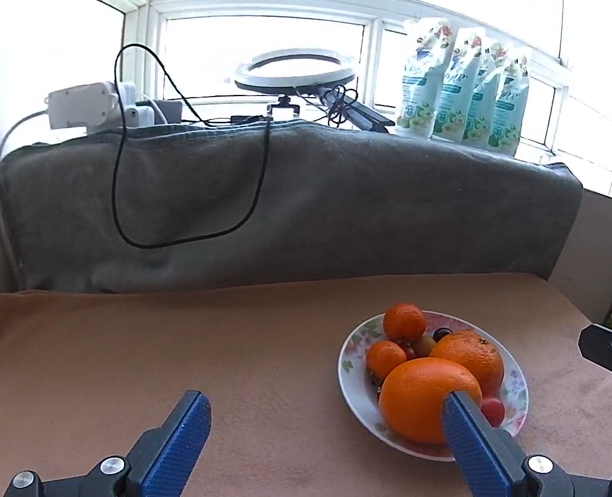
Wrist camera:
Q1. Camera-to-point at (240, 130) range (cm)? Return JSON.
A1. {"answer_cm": 35.0}

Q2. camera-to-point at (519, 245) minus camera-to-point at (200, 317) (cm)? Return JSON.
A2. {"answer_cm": 9.3}

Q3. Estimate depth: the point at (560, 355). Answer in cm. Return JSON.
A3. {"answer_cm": 32.9}

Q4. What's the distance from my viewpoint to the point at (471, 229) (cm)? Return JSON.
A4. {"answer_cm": 43.3}

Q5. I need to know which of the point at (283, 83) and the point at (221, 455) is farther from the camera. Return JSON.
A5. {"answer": "point at (283, 83)"}

